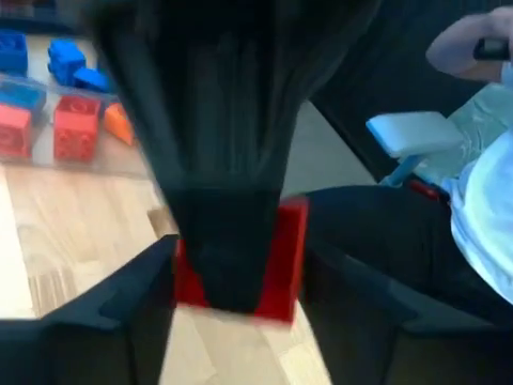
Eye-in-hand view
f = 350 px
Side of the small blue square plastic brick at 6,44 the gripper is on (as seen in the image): right
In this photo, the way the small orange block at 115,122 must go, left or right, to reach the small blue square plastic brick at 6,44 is left.
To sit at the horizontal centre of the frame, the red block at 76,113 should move right.
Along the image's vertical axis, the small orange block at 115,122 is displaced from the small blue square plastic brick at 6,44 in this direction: down.
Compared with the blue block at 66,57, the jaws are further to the right in the image.
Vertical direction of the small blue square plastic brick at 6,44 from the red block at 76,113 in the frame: up
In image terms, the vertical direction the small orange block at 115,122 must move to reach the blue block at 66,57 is up.
